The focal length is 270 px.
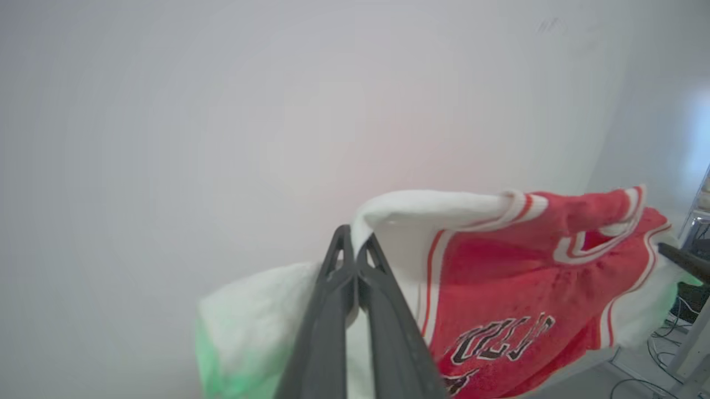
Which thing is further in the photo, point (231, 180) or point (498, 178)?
point (498, 178)

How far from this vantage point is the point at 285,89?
211mm

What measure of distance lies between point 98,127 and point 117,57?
4.9cm

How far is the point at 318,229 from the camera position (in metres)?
0.247

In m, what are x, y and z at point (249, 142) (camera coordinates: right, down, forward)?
(-0.078, -0.038, 0.208)

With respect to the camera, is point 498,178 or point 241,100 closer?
point 241,100

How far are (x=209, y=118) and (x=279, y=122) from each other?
0.049m

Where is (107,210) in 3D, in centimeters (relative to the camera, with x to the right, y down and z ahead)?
(-16.7, 1.2, 18.1)

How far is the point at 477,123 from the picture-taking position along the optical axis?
0.294 meters

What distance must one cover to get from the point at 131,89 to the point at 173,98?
0.086 ft

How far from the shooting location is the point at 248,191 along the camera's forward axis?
21.5 cm

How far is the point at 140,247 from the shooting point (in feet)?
0.628

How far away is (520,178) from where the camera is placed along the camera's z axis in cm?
34.3

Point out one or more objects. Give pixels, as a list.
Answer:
- garment (498, 287)

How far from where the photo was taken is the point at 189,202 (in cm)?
19.9

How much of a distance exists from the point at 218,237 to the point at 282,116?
106 millimetres

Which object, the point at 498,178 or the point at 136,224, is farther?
the point at 498,178

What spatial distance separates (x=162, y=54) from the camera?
0.180 meters
